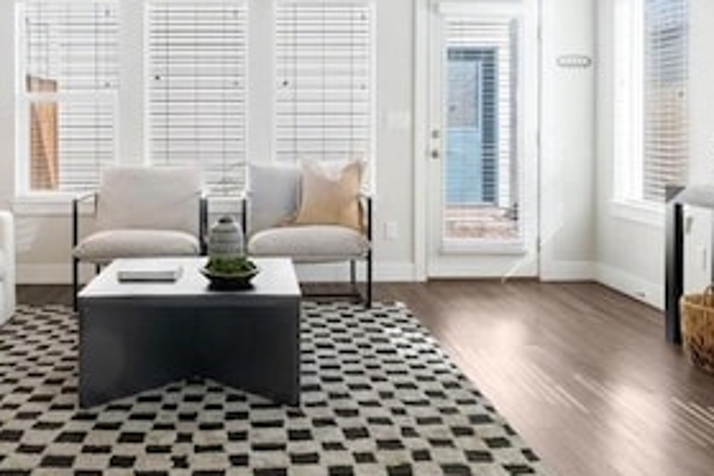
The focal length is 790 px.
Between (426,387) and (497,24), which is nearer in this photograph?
(426,387)

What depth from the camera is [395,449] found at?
2805 millimetres

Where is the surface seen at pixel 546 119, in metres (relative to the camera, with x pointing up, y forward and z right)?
(0.85, 5.66, 1.30)

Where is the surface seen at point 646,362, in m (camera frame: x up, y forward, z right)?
(-0.55, 3.96, 1.31)

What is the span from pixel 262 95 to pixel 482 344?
230cm

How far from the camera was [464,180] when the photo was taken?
5677 millimetres

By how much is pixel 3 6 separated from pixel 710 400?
464 cm

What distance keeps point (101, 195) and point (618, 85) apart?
11.4ft

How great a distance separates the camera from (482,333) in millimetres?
4362

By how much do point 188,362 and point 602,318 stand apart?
2564 millimetres

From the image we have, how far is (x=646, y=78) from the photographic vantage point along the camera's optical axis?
520 cm

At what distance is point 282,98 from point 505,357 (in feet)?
7.92

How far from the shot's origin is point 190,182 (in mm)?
4889

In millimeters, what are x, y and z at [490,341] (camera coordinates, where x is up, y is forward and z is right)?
(-504, 4220, 649)

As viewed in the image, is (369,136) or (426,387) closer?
(426,387)

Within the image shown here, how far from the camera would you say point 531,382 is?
3608 mm

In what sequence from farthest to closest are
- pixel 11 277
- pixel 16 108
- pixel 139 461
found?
pixel 16 108 → pixel 11 277 → pixel 139 461

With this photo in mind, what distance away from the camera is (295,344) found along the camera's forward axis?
3.13m

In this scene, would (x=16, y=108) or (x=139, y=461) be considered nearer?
(x=139, y=461)

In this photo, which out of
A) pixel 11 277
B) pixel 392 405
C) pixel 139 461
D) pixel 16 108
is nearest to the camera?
pixel 139 461

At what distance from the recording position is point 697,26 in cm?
447

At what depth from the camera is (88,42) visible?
16.9 ft

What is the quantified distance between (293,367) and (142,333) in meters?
0.62
